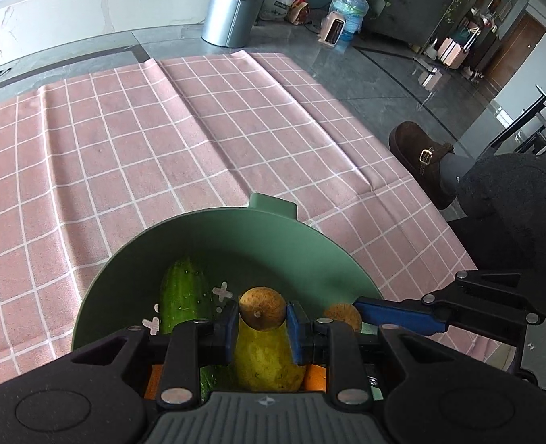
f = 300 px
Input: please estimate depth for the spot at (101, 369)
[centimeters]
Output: 6.2 centimeters
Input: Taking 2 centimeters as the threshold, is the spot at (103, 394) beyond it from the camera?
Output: yes
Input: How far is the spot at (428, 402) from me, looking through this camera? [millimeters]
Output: 50 millimeters
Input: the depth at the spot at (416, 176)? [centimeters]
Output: 66.5 centimeters
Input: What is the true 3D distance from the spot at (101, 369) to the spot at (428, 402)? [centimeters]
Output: 8.0 centimeters
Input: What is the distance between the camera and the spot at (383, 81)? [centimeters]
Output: 173.9 centimeters
